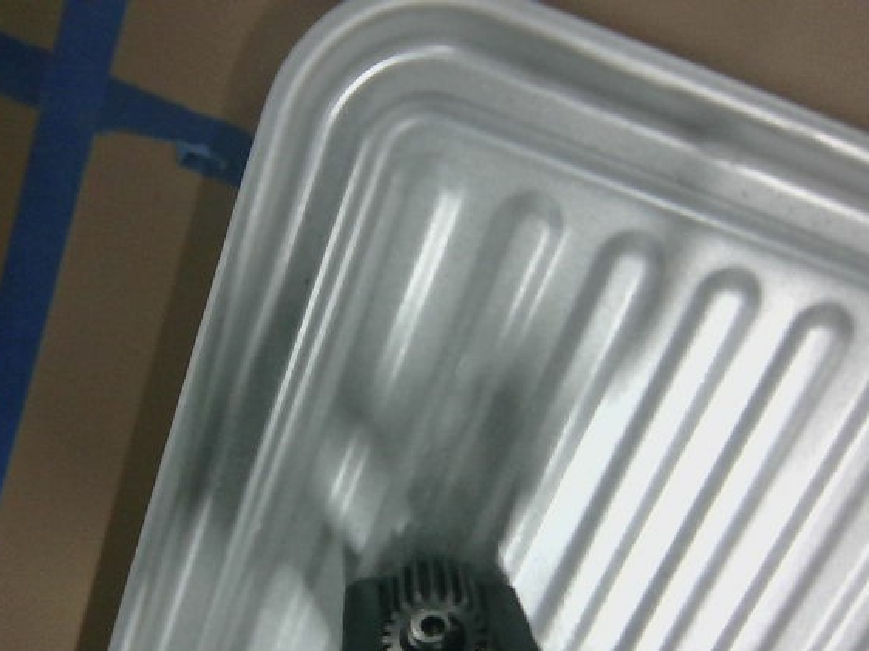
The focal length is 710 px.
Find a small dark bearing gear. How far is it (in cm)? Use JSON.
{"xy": [433, 630], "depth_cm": 14.6}
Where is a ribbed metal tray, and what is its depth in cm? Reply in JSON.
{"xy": [537, 313], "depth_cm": 13.4}
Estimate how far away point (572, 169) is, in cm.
12.6
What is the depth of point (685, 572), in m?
0.151
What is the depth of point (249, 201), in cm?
12.6
